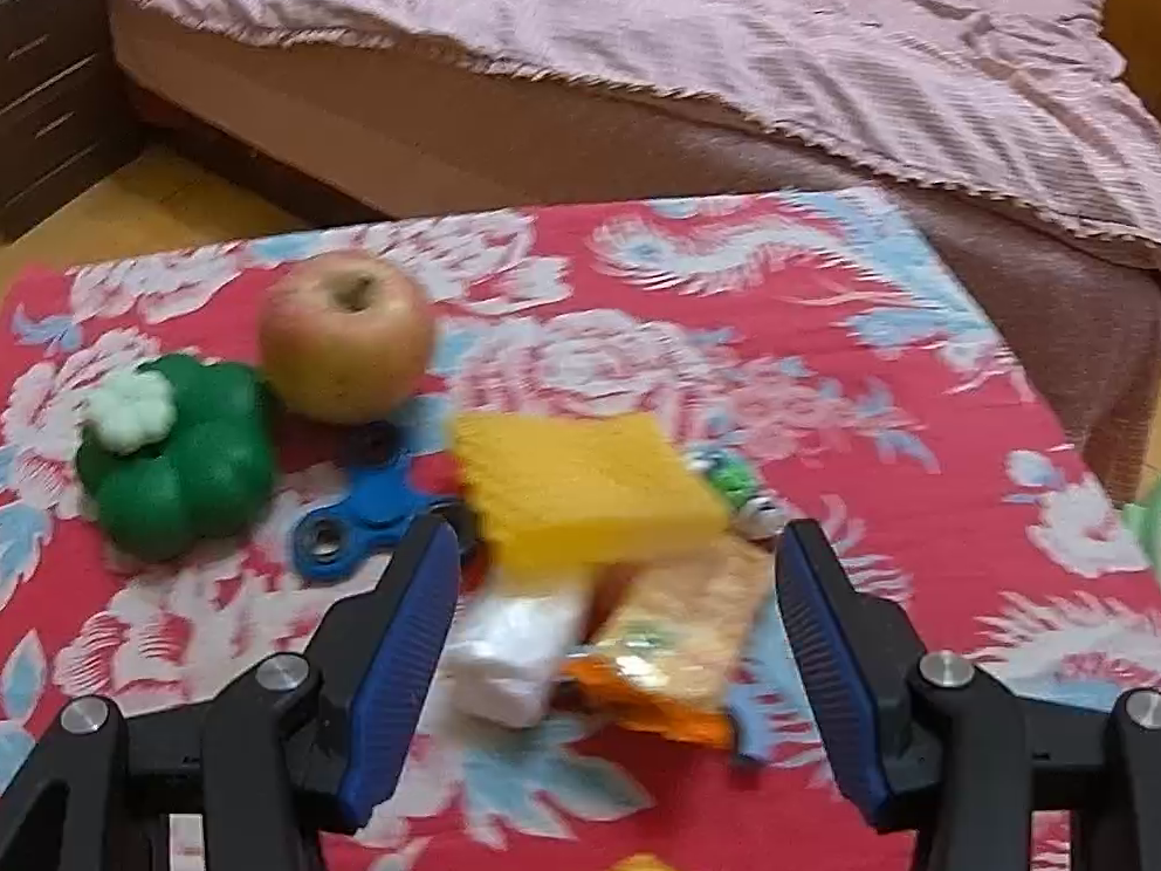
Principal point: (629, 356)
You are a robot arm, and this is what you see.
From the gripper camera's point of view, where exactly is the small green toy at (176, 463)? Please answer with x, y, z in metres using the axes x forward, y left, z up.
0.233, 0.170, -0.044
